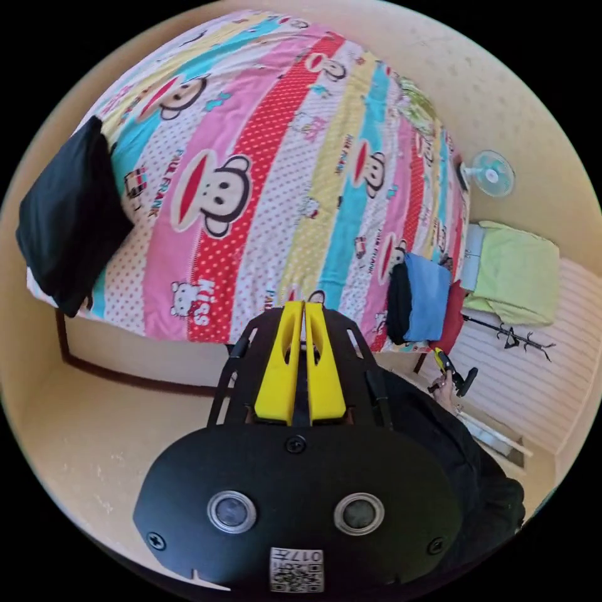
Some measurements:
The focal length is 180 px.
i need the depth for the bed near (282, 157)
Measure in millimeters. Return JSON. -> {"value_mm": 310}
Guess how far the spot at pixel (352, 217) is from the lens. Measure in millimeters. Return JSON. -> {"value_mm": 444}
Depth comparison between the spot at pixel (325, 412) and the spot at pixel (411, 212): which is farther? Return JSON. -> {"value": "spot at pixel (411, 212)"}
Camera distance of the spot at pixel (439, 195), in millimeters? Return JSON. -> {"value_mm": 610}
Estimate how far from the lens the spot at pixel (318, 408) is. Measure in millimeters. Return JSON. -> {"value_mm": 62}
Which one is closer up, the spot at pixel (317, 160) or the spot at pixel (353, 310)? Return JSON. -> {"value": "spot at pixel (317, 160)"}
